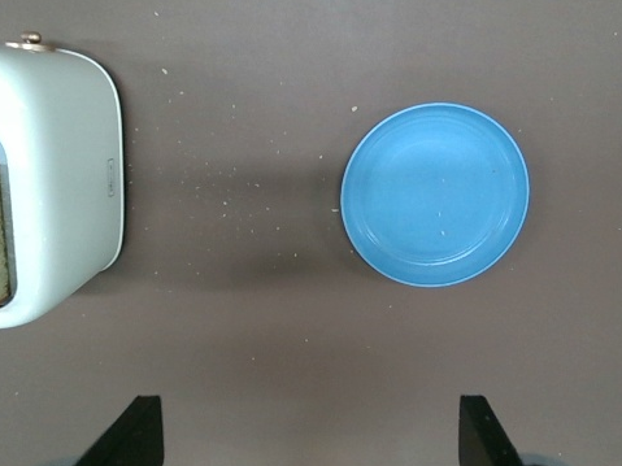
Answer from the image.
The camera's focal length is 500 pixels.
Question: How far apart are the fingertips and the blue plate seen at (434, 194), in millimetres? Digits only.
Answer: 408

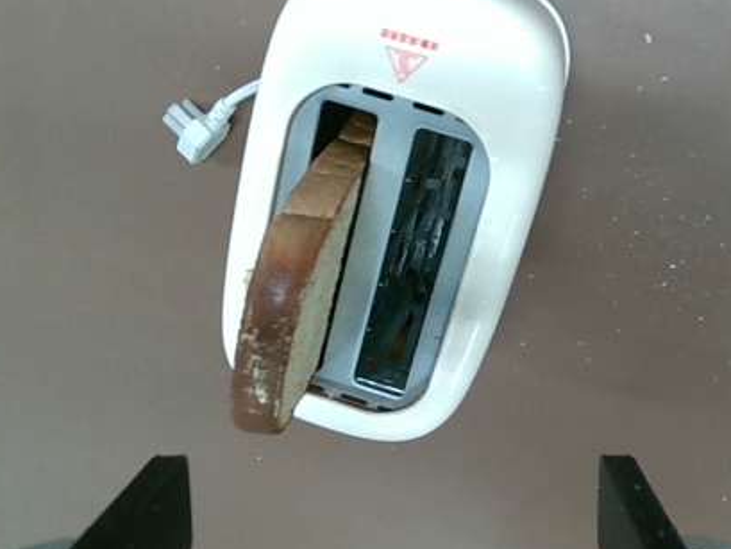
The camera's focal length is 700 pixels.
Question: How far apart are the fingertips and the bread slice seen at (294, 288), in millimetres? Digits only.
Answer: 92

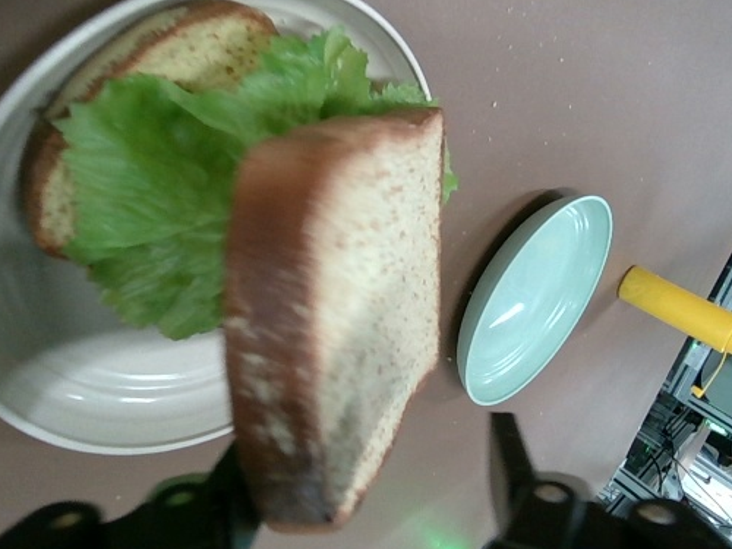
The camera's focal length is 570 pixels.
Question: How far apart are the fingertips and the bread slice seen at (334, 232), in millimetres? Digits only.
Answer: 89

